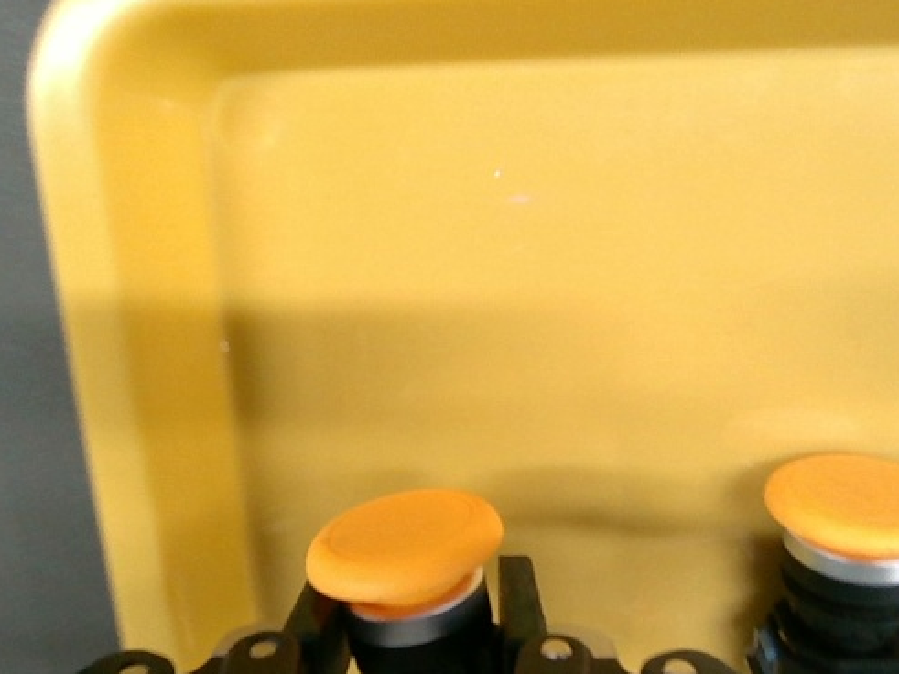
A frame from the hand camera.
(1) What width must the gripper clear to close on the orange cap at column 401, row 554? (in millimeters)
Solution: 38 millimeters
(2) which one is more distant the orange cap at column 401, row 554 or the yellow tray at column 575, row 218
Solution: the yellow tray
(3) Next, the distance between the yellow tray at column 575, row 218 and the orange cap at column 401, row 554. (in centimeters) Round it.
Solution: 9 centimeters
